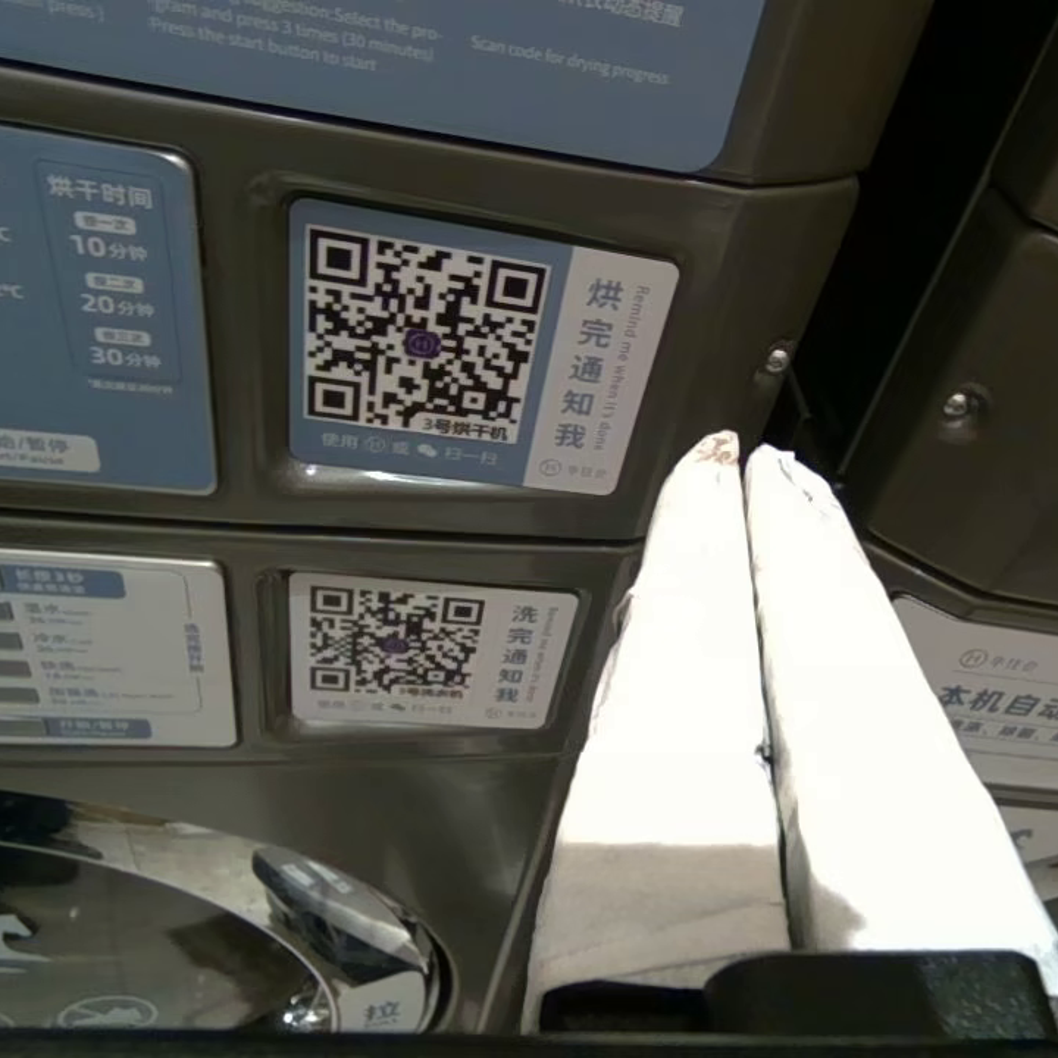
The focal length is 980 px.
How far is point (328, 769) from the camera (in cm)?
40.6
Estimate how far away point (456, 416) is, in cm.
28.4
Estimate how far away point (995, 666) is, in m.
0.40
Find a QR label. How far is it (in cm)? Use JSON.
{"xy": [420, 651], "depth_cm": 36.0}
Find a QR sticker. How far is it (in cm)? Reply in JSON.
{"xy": [420, 310], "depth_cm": 25.7}
